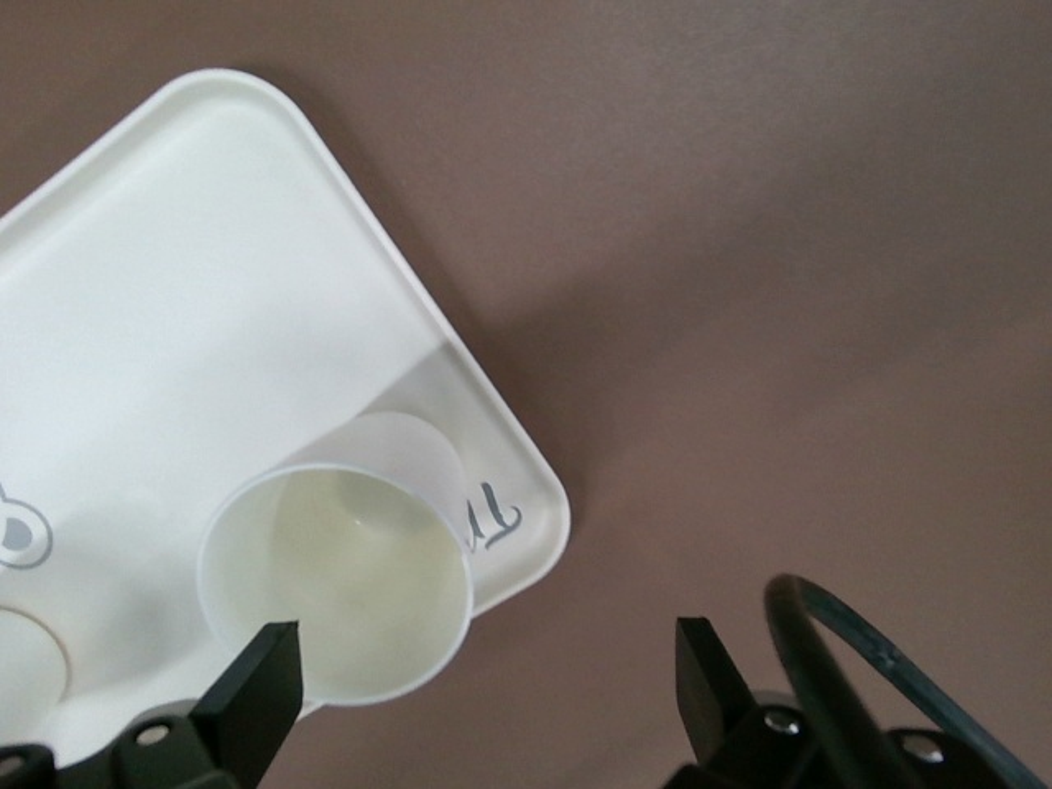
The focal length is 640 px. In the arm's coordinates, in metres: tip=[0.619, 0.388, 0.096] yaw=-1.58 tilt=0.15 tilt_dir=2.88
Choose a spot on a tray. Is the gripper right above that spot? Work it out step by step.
Tray: pixel (209, 303)
Where the gripper would land: (509, 482)
Error right in the picture ≈ -0.113 m
Error up in the picture ≈ 0.074 m
Picture right, in the arm's axes = (cos(yaw), sin(yaw)) = (cos(-1.58), sin(-1.58)) = (-0.009, -1.000)
Picture up, in the arm's axes = (-sin(yaw), cos(yaw)) = (1.000, -0.009)
Move = error right × picture right + error up × picture up = -0.113 × (-0.009, -1.000) + 0.074 × (1.000, -0.009) = (0.075, 0.112) m
New position = tip + move = (0.619, 0.388) + (0.075, 0.112) = (0.694, 0.500) m
Distance to move = √(0.075² + 0.112²) = 0.135 m
Lined up (within 0.02 m)? 0.135 ≥ 0.02, so no
